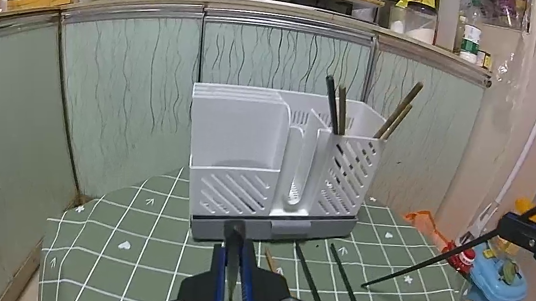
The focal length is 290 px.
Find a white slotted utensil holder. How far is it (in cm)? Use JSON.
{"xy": [270, 162], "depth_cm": 33.1}
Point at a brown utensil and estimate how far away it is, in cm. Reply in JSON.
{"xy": [410, 99], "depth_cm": 24.9}
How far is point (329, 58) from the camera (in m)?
0.66
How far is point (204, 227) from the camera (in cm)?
35.3
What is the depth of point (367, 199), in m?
0.50
